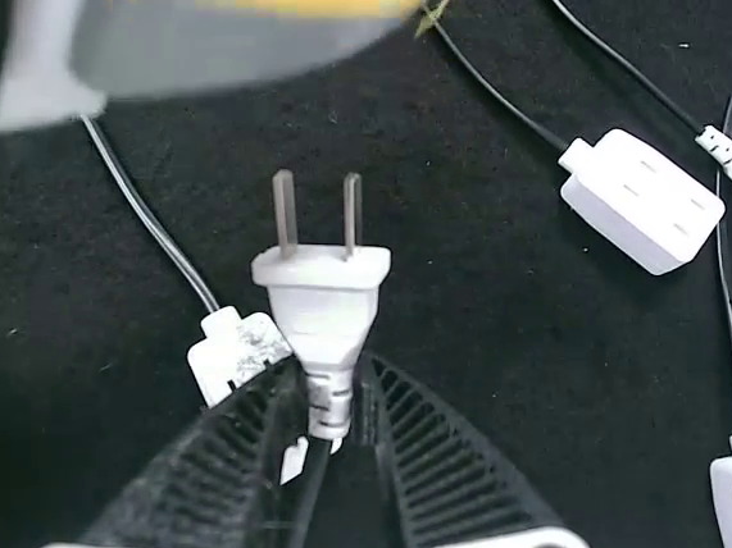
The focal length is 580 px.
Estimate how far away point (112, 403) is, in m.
0.19
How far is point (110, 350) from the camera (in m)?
0.19
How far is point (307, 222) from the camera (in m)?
0.20
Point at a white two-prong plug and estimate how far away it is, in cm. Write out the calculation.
Location: (323, 286)
Edges: (266, 288), (375, 315)
Span in pixels = sqrt((375 - 266)**2 + (315 - 288)**2) = 112 px
Real span ~ 2.3 cm
Distance from the camera = focal length * real span / span in pixels = 580 * 2.3 / 112 = 11.9 cm
